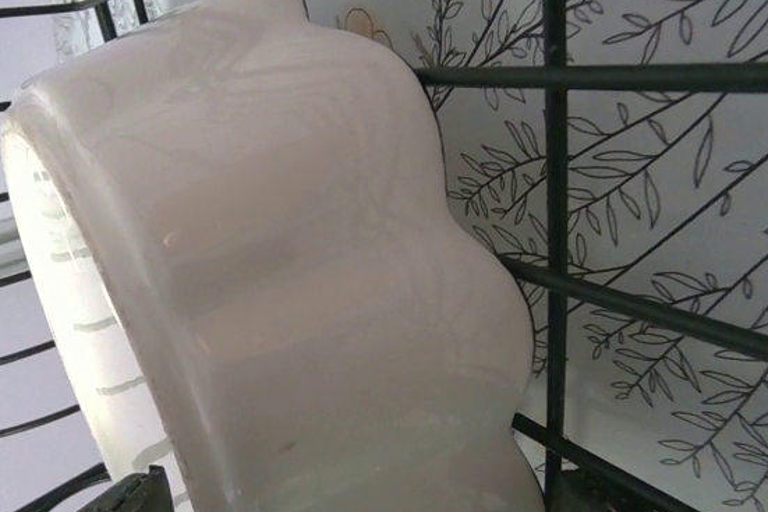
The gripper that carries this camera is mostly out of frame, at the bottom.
How far is the scalloped white bowl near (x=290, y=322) displaced sideways from the gripper fingers in cm? Round it. Reply in plain English.
Answer:
The horizontal offset in the image from the tool tip to the scalloped white bowl is 1 cm to the left.
Find how much the scalloped white bowl is above or below the end effector axis, per the wrist camera. Report lengths in cm. Round it. Reply in plain English.
Answer:
On the wrist cam picture, the scalloped white bowl is away from where the fingers aim, vertically, by 4 cm up.
